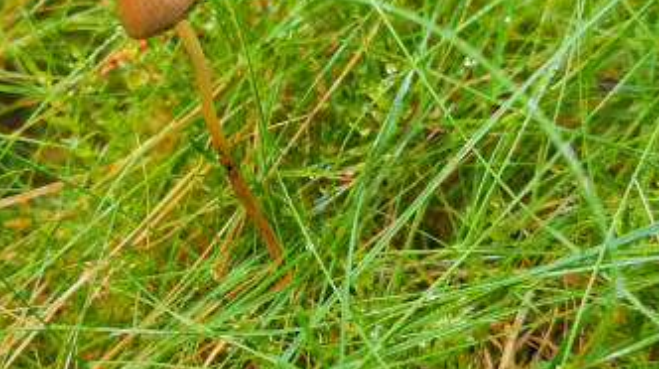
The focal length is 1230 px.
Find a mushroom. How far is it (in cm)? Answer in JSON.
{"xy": [167, 6], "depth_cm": 16.6}
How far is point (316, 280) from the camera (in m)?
0.183
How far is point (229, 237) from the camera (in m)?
0.191
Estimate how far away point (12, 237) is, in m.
0.199
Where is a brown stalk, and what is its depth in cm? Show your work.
Position in the image: (223, 137)
Endpoints: (179, 22), (274, 260)
Size in the image = sqrt((274 - 179)^2 + (260 - 22)^2) = 256 px
Physical size: about 3.6 cm
Depth = focal length * physical size / size in the image = 1230 * 3.6 / 256 = 17.3 cm
